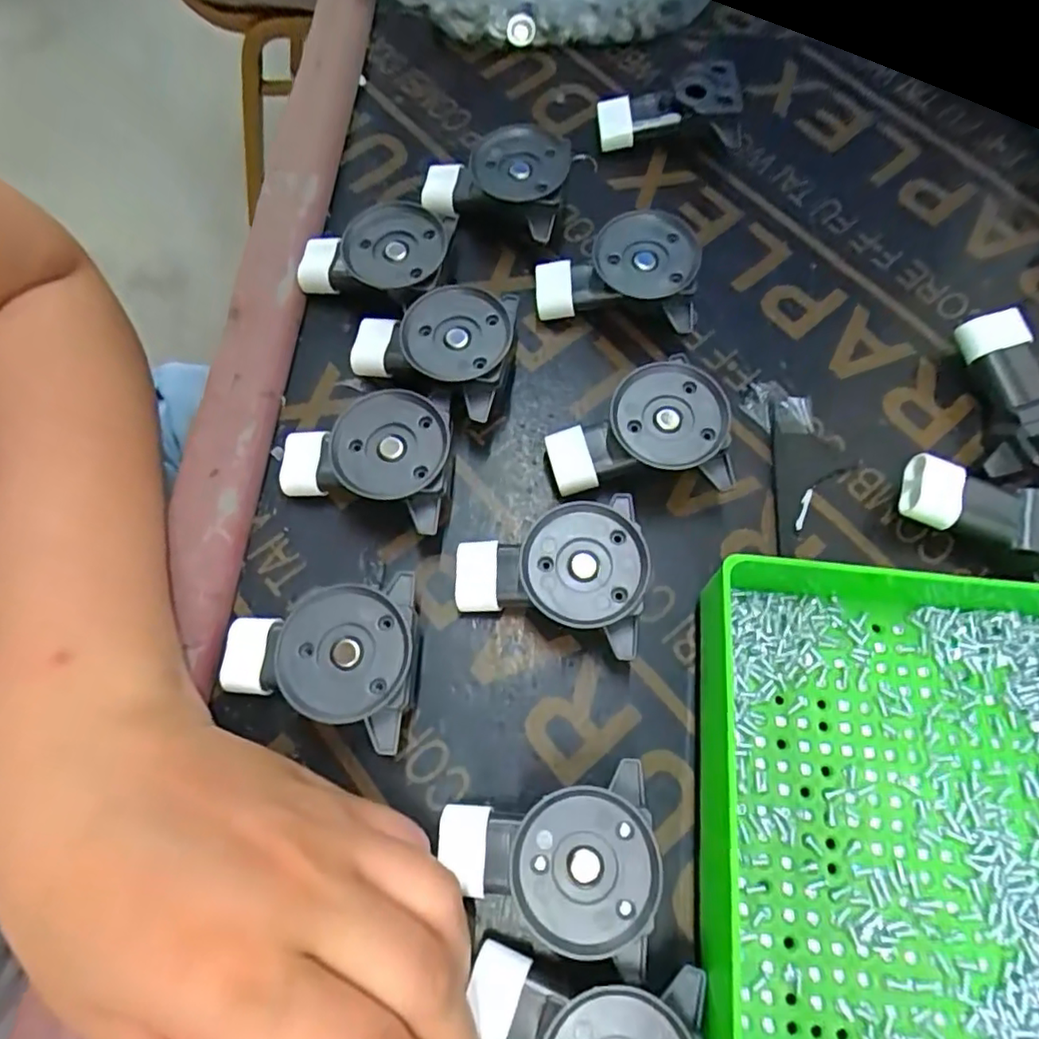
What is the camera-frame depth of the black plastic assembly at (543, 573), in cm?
22.4
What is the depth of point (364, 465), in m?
0.22
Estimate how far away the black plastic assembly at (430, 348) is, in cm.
25.4
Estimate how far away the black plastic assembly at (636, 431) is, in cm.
24.1
